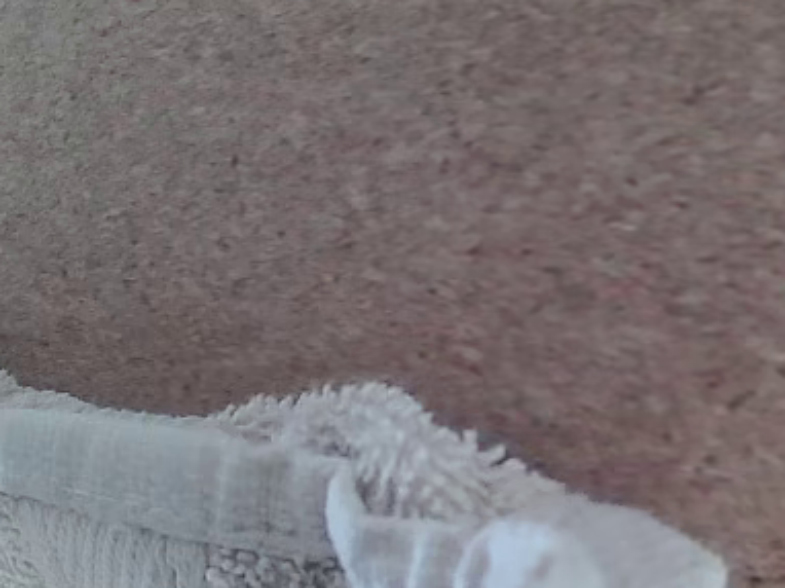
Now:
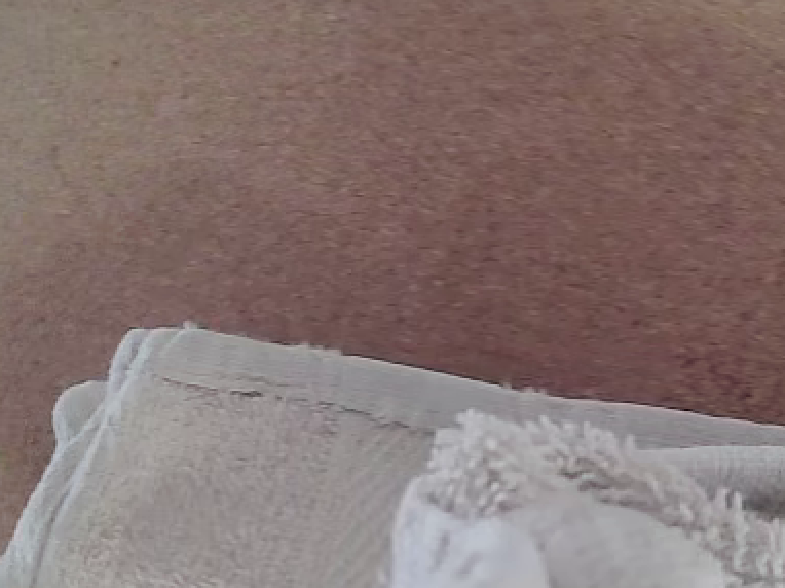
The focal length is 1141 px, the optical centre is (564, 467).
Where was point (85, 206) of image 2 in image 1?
out of view
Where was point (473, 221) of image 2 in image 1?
out of view
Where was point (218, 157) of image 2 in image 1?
out of view
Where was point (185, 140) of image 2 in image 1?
out of view
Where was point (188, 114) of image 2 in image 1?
out of view
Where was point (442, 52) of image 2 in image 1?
out of view
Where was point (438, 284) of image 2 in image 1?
out of view
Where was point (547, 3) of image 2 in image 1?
out of view
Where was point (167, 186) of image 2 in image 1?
out of view
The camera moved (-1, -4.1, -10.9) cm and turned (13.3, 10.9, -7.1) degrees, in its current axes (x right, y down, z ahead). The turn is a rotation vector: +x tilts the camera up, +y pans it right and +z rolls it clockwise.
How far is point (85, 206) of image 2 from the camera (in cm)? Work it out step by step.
Same point in image 1: out of view, so can't triangulate
Depth by eye ≈ 24.6 cm
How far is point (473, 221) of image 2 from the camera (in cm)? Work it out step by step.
Same point in image 1: out of view, so can't triangulate
Depth by eye ≈ 21.9 cm
